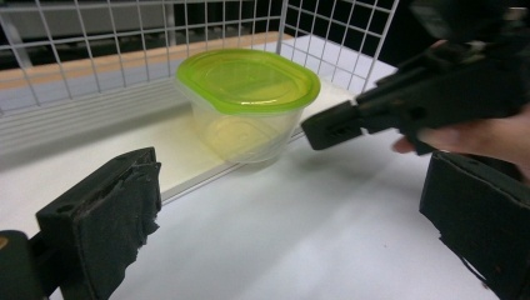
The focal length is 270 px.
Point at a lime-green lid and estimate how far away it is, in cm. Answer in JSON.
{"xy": [249, 81], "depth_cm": 22.7}
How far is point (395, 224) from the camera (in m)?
0.210
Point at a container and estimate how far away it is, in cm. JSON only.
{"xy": [233, 114], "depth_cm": 17.9}
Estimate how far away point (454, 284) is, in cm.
17.7
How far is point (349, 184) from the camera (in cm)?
23.9
